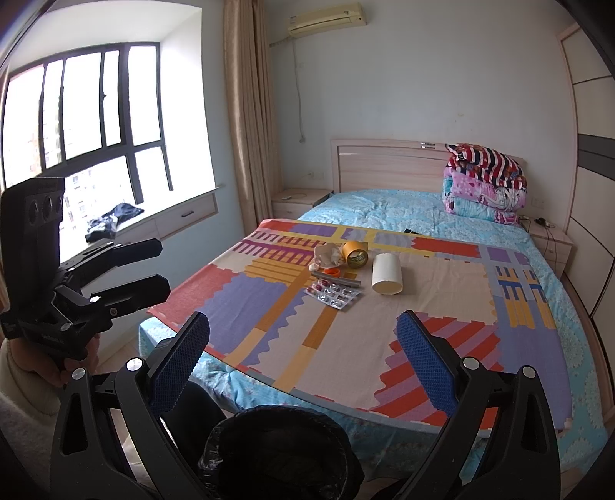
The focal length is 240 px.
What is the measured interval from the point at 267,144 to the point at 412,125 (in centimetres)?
130.9

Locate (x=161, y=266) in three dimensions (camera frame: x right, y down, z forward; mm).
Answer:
(-999, 103, 1404)

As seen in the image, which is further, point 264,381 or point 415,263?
point 415,263

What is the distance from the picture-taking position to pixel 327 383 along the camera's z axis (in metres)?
0.266

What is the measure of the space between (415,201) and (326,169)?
3.071 feet

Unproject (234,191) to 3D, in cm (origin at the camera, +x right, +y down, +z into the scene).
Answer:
(-62.1, -51.1, 192.1)

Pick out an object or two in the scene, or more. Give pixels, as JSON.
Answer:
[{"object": "window seat", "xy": [162, 215]}]

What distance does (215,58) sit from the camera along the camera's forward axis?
135.0 cm

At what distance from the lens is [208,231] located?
1.745 m

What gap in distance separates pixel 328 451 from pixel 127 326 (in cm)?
158.9

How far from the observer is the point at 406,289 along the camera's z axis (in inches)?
16.00

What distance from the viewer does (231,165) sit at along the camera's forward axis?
1.824m

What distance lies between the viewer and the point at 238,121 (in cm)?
164.8

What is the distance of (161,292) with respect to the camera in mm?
121

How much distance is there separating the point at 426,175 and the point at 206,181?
6.110ft

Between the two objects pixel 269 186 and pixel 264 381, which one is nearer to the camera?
pixel 264 381

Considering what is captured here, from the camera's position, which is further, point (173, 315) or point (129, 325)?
point (129, 325)

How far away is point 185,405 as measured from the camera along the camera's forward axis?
0.357 m
